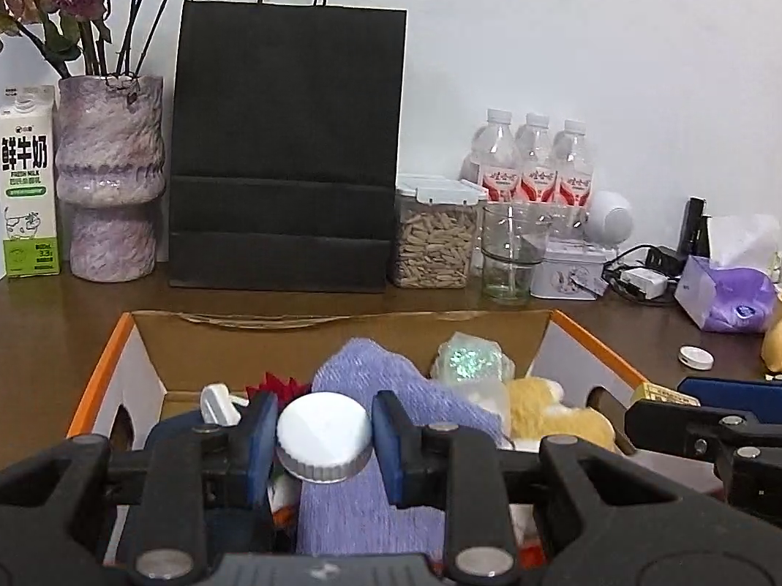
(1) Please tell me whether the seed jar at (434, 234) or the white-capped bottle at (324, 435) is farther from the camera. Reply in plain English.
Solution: Of the seed jar at (434, 234) and the white-capped bottle at (324, 435), the one with the larger depth is the seed jar.
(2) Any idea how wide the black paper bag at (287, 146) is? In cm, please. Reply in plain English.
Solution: Measured across, the black paper bag at (287, 146) comes to 24.8 centimetres.
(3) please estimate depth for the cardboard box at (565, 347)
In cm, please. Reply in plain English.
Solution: The camera is separated from the cardboard box at (565, 347) by 38.2 centimetres.
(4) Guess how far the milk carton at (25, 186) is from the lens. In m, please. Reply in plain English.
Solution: The camera sees the milk carton at (25, 186) at a depth of 0.571 metres.
